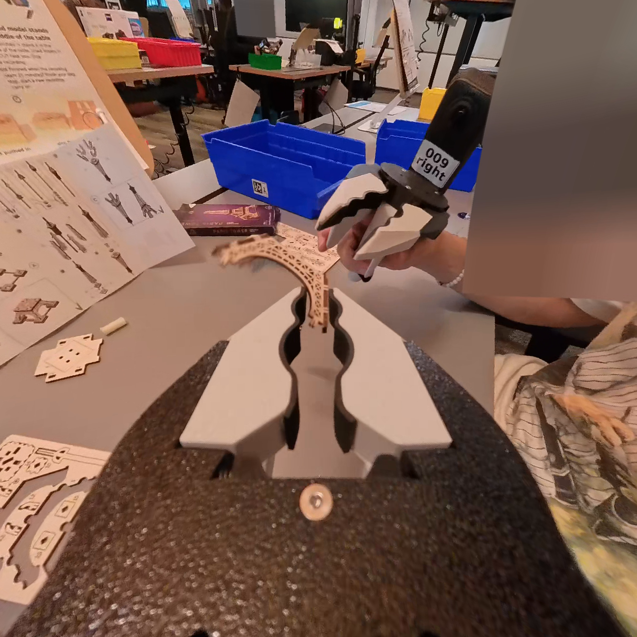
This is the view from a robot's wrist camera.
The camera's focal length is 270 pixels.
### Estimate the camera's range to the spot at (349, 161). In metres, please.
0.621 metres

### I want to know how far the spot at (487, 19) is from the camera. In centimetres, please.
209.3 centimetres

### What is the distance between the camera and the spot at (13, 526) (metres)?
0.195 metres

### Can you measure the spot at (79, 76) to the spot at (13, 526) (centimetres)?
50.4 centimetres

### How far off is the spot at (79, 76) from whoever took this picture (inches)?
13.8 inches

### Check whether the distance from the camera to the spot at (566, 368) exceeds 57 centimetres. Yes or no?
No

